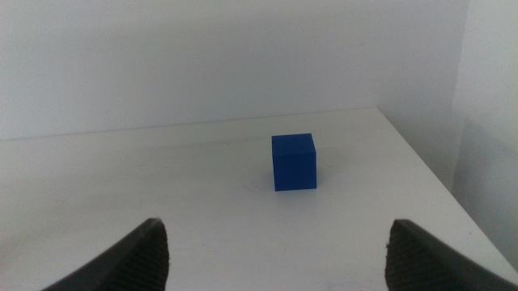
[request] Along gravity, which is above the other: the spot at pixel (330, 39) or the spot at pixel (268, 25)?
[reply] The spot at pixel (268, 25)
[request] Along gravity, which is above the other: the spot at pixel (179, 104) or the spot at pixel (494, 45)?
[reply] The spot at pixel (494, 45)
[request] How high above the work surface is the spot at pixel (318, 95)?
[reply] ~3.2 cm
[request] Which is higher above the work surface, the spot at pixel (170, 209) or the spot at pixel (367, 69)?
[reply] The spot at pixel (367, 69)
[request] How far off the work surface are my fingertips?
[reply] ~17.2 cm
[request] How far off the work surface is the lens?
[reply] ~25.3 cm
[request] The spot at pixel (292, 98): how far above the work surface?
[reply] ~3.2 cm
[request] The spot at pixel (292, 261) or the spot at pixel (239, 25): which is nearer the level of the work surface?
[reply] The spot at pixel (292, 261)
